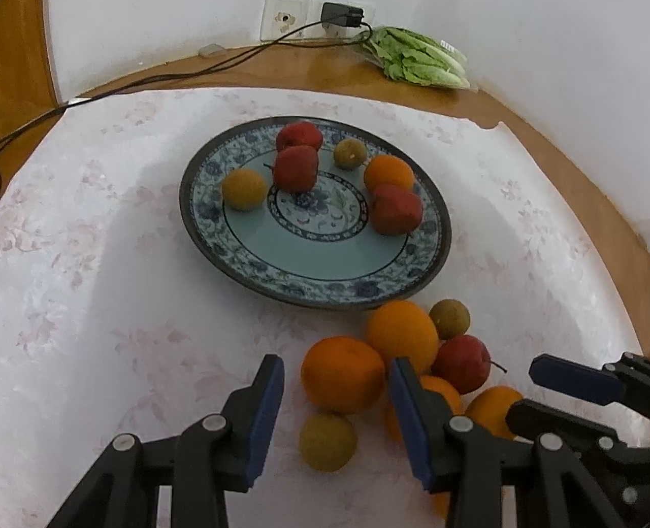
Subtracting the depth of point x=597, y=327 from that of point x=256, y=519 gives -10.7 centimetres.
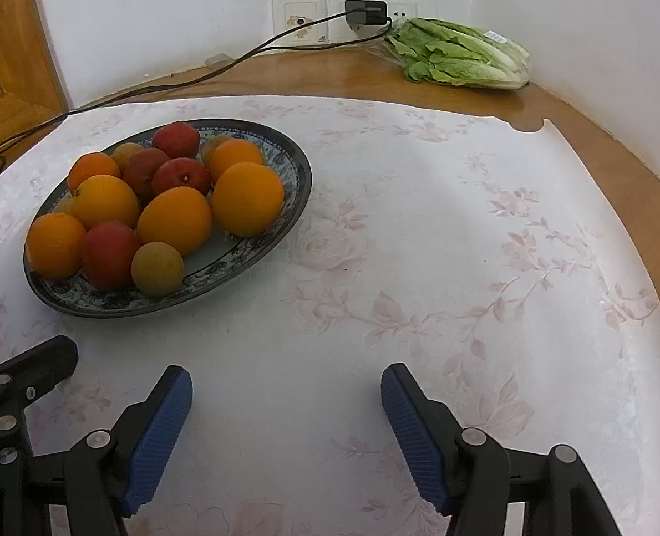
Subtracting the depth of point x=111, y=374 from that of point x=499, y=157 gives 12.4 centimetres.
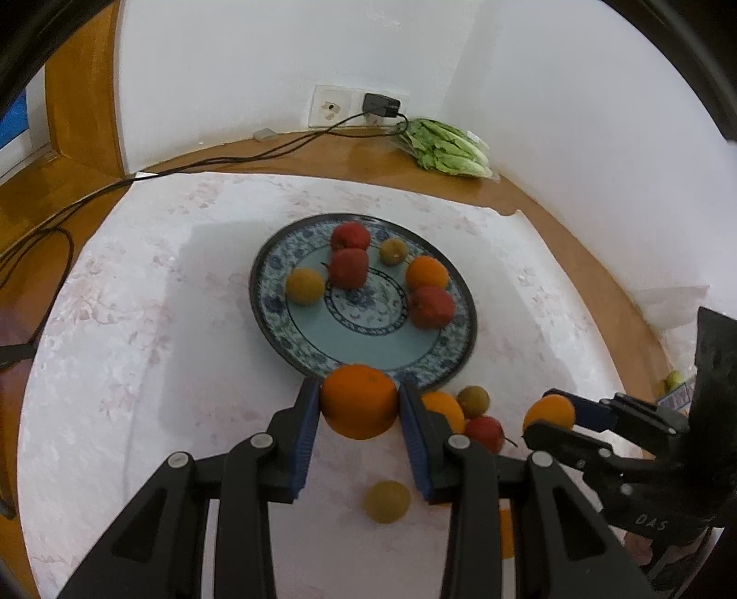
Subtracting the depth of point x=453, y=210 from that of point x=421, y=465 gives -28.1 centimetres.
